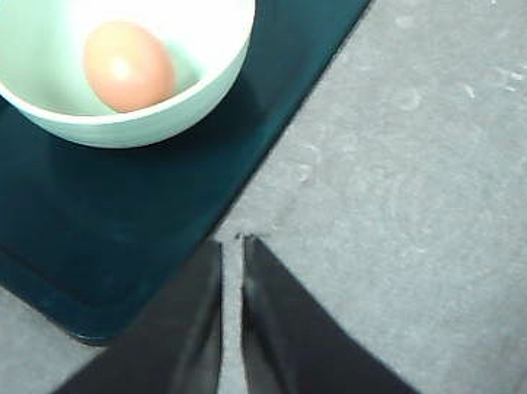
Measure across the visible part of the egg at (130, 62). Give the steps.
Actual size ≈ 4.3 cm
Endpoints: (89, 83), (163, 46)
Apparent size = √((163 - 89)² + (83 - 46)²) = 83 px
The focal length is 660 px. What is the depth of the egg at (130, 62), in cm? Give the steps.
Distance = focal length × actual size / apparent size = 660 × 4.3 / 83 = 34.2 cm
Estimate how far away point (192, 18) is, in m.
0.358
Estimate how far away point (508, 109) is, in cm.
33.7
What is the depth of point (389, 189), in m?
0.316
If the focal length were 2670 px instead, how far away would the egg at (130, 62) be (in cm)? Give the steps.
Distance = focal length × actual size / apparent size = 2670 × 4.3 / 83 = 138.3 cm
